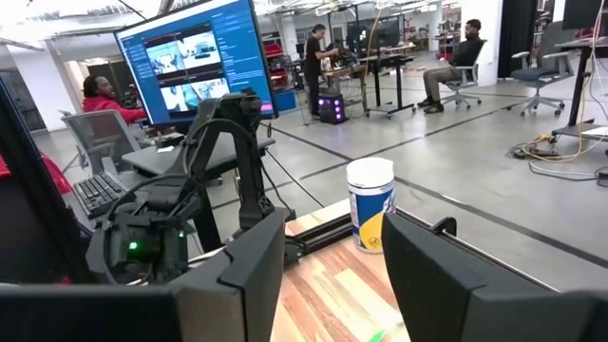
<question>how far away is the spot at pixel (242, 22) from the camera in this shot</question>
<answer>around 99.3 cm</answer>
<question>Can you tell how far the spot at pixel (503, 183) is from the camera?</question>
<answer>around 272.7 cm</answer>
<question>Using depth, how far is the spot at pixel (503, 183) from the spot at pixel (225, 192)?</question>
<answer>around 277.3 cm</answer>
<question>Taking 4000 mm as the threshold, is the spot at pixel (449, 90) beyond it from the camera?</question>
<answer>yes</answer>
